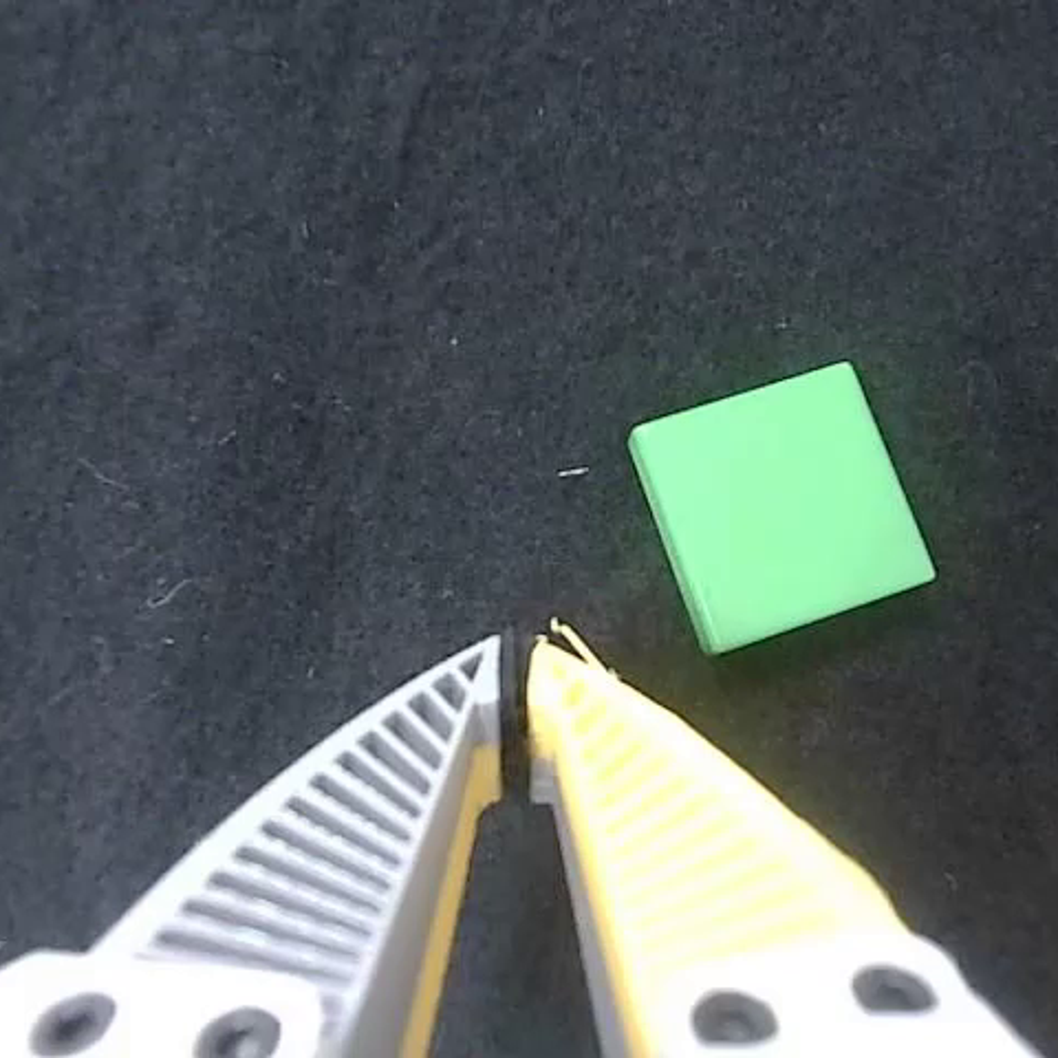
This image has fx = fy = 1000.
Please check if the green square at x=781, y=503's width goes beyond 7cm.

no

